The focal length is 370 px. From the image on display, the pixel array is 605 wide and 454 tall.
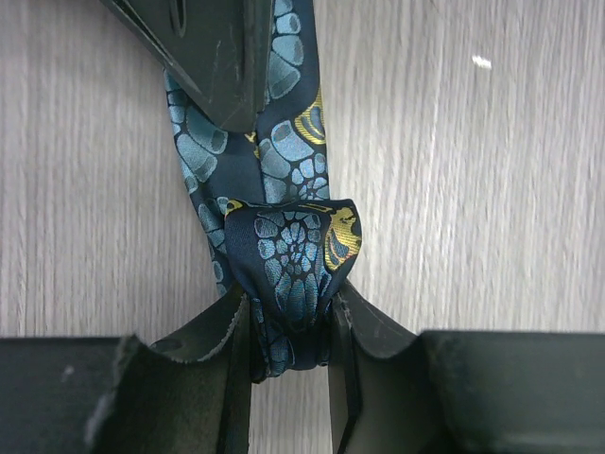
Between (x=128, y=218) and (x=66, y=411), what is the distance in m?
0.134

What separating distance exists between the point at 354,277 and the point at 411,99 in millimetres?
80

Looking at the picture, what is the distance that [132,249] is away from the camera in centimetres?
15.2

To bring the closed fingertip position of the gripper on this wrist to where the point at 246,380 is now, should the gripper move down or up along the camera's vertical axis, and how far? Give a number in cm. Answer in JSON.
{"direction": "down", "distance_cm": 1.8}

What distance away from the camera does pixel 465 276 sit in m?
0.163

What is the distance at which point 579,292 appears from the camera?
0.551 feet

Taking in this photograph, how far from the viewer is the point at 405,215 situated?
160 millimetres

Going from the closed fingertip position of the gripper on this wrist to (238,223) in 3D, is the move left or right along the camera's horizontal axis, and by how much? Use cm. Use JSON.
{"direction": "left", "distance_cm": 1.7}

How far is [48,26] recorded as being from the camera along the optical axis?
0.477 ft

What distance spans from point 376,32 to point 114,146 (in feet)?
0.388

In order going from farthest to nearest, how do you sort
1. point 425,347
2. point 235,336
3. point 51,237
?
point 51,237 → point 235,336 → point 425,347

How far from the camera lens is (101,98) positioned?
0.486 feet

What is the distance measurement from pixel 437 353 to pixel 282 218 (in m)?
0.085

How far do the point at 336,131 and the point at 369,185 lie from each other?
0.087ft

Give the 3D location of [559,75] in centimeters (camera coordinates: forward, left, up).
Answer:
(16.2, -11.3, 6.8)

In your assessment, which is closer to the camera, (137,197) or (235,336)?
(235,336)

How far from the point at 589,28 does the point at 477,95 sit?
0.193ft

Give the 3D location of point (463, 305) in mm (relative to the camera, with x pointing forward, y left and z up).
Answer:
(164, -71, -34)

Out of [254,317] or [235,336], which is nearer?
[235,336]

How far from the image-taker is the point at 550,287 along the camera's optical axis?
0.547 feet

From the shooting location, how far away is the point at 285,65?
5.67 inches

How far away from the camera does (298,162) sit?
0.147 metres

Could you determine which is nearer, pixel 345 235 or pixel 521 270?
pixel 345 235

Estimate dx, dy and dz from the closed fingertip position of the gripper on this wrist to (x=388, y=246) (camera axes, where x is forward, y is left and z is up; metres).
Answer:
(0.011, -0.040, 0.011)

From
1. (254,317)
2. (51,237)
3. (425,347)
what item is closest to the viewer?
(425,347)

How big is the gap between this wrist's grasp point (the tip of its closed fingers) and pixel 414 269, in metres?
0.053

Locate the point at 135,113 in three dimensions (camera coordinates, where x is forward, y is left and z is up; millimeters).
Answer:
(149, 68, 47)
